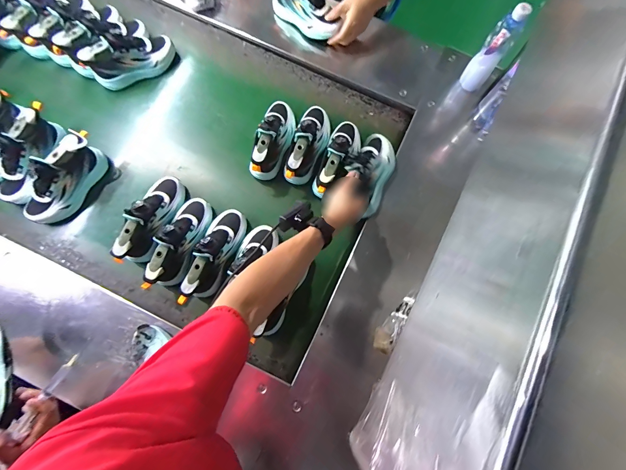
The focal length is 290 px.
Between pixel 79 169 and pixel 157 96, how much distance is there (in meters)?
0.318

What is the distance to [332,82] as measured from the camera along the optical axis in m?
0.874

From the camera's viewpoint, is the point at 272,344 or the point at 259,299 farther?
the point at 272,344

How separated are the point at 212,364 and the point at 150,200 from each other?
1.851 ft

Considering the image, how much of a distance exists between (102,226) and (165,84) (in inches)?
17.89

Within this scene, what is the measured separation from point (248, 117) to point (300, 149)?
10.13 inches

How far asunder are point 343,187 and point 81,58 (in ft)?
2.573

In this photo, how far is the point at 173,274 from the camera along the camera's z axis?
27.69 inches

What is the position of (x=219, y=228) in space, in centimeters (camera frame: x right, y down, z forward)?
(-23.0, -1.6, 72.2)

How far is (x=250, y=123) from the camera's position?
85.0 centimetres

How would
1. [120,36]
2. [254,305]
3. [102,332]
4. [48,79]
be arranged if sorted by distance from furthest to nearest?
[48,79], [120,36], [102,332], [254,305]

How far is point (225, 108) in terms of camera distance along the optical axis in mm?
868

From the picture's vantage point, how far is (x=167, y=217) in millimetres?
734

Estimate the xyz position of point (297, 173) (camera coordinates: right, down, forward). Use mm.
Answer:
(-40, -154, 739)

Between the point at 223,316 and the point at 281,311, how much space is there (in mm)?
346

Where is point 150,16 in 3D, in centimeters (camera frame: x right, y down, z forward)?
(-48.4, -64.9, 87.1)

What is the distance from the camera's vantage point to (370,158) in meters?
0.724

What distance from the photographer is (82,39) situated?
0.788m

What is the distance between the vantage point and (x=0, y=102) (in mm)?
750

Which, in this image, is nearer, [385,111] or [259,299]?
[259,299]

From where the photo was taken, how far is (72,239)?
0.760m

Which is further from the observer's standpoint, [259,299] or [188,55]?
[188,55]

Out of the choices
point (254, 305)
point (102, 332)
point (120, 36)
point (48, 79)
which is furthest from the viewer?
point (48, 79)
